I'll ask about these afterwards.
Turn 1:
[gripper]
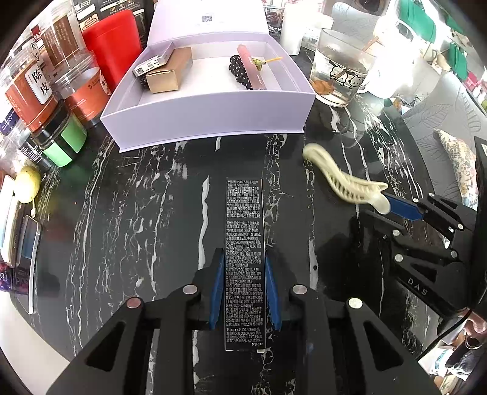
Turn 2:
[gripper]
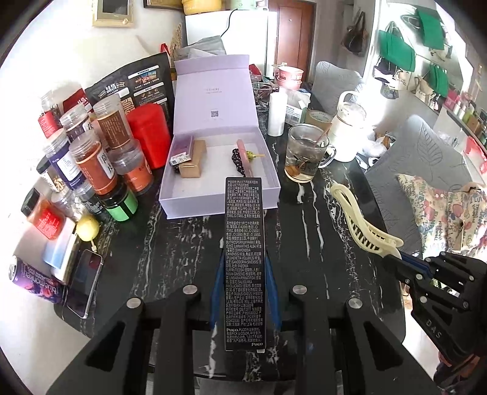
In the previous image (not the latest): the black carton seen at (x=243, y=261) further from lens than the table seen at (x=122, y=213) no
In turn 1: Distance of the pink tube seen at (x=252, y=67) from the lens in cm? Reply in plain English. 20.8 cm.
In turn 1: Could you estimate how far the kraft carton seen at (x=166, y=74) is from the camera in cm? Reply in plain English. Close to 19.2 cm.
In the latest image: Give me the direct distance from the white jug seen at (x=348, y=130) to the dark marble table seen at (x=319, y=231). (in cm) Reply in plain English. It's about 26.4 cm.
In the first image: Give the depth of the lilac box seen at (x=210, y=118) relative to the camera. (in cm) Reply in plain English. It's roughly 17.0 cm from the lens.
